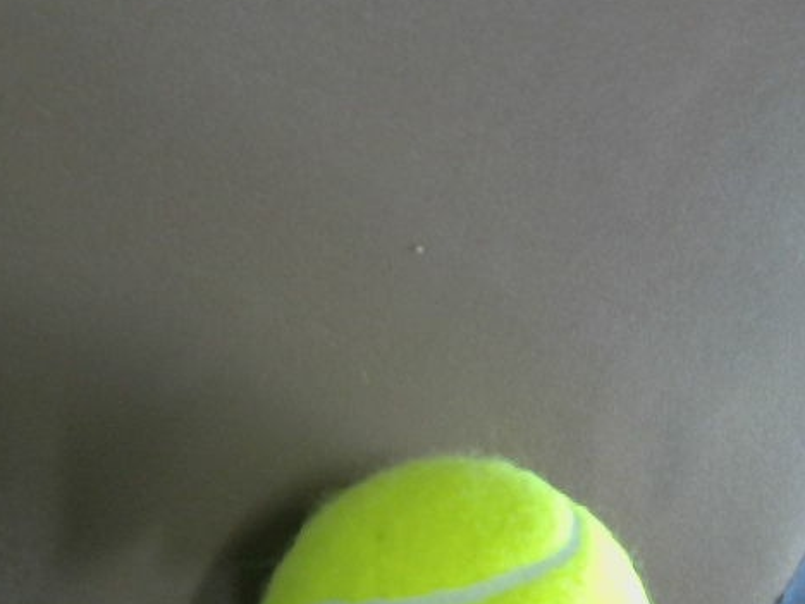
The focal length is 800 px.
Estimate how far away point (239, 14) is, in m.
0.14
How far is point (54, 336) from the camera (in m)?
0.14
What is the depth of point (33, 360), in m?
0.14
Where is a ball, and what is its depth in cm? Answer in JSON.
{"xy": [449, 558], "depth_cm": 11.4}
